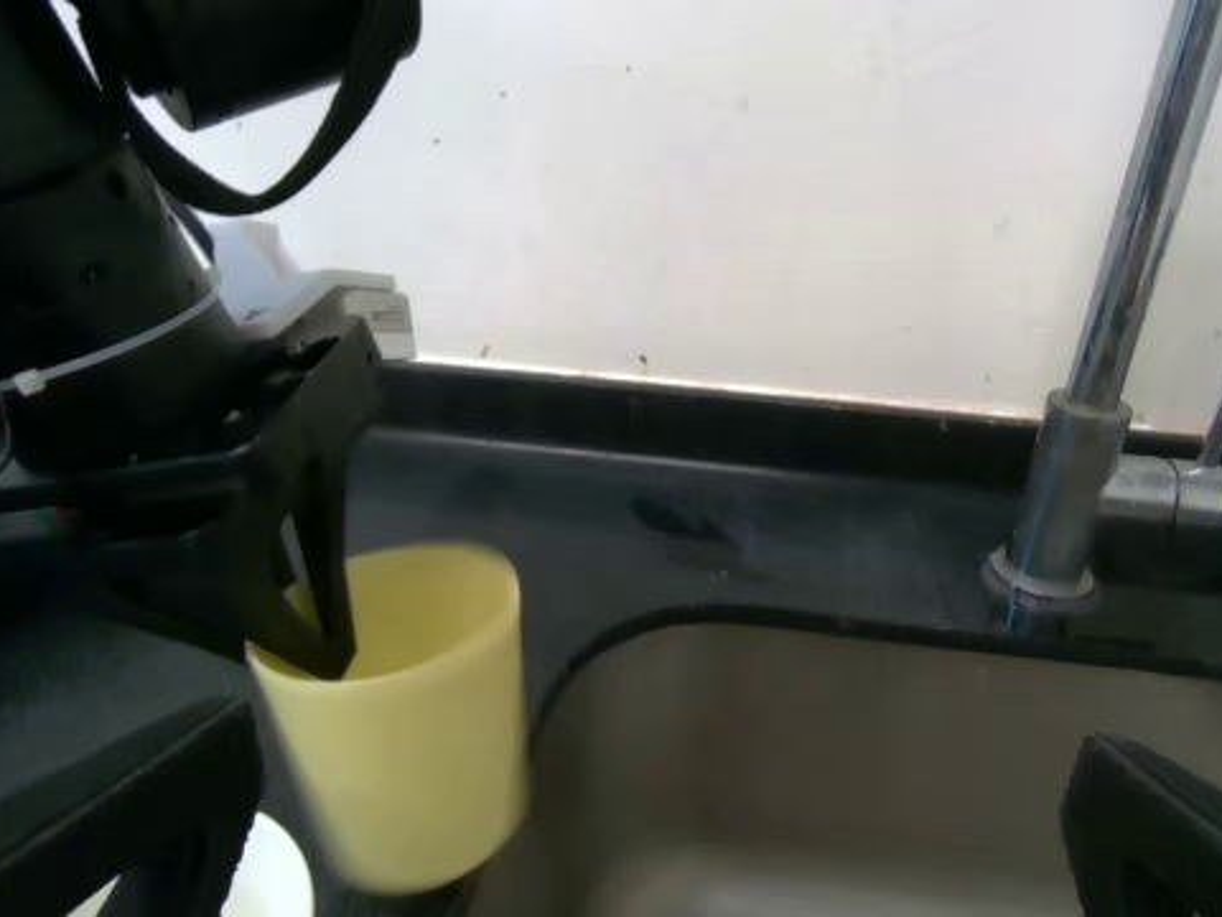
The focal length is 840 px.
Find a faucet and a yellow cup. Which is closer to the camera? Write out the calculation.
Faucet: pixel (1093, 482), depth ≈ 38.3 cm
Yellow cup: pixel (403, 737), depth ≈ 22.0 cm
Depths: 22.0 < 38.3
Answer: yellow cup
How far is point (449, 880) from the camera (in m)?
0.253
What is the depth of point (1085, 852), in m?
0.093
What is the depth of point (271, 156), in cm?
49.0
